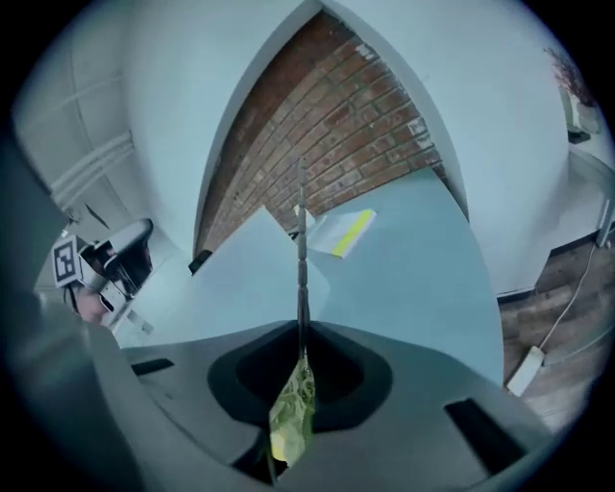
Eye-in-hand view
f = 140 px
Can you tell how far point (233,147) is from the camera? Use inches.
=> Roughly 26.9 inches.
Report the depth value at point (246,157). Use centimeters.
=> Roughly 70.3 centimeters.
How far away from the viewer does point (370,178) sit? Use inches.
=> Roughly 21.3 inches.
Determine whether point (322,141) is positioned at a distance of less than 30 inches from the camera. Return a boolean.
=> True
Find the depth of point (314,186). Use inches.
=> Roughly 27.0 inches.
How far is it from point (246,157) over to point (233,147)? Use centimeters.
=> Roughly 10.1 centimeters.
